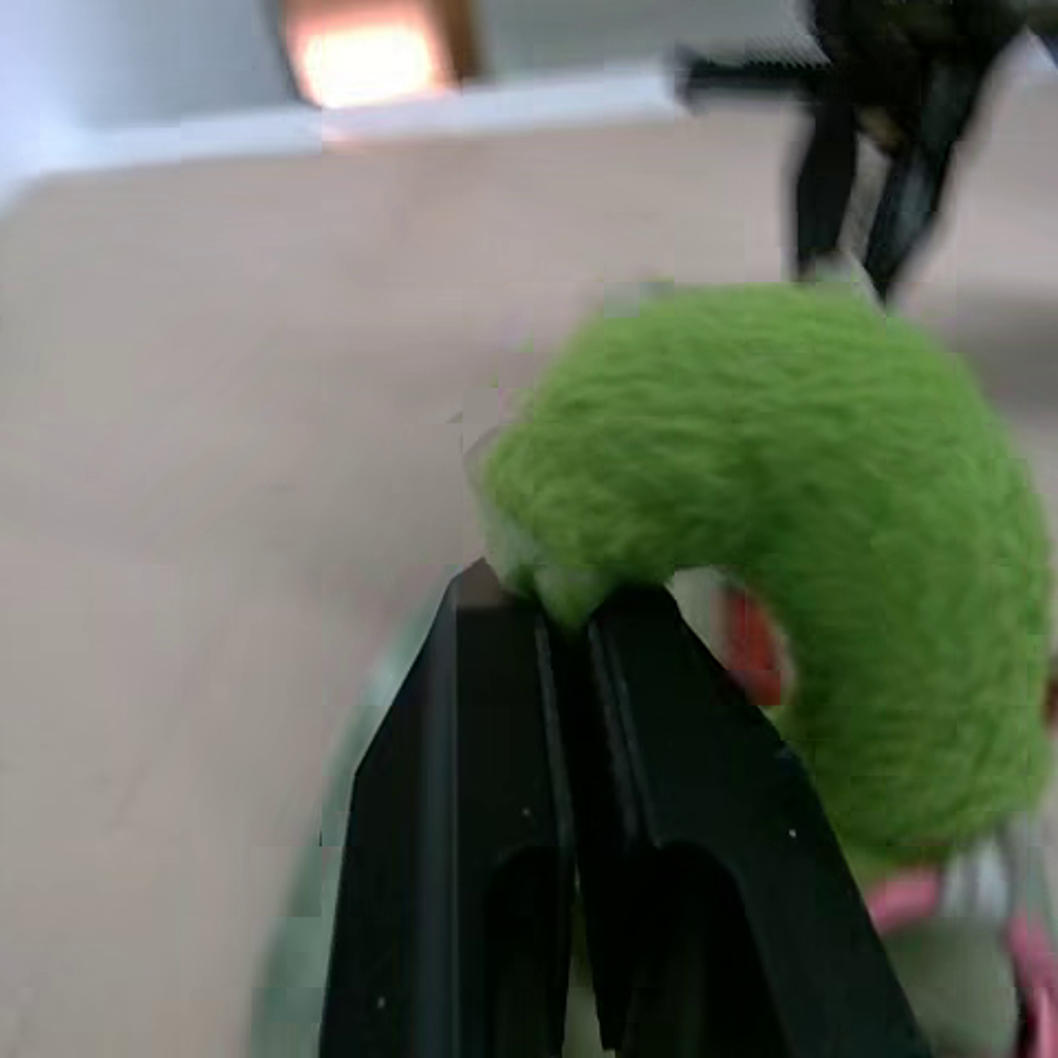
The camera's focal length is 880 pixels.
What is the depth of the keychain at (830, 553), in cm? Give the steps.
True span ~ 5.5 cm
Edges: (571, 338), (1048, 734)
Span in the image = sqrt((1048 - 571)**2 + (734 - 338)**2) = 620 px
Depth = focal length * true span / span in the image = 880 * 5.5 / 620 = 7.8 cm
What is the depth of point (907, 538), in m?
0.070
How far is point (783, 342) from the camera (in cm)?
7.3
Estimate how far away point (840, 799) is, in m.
0.075
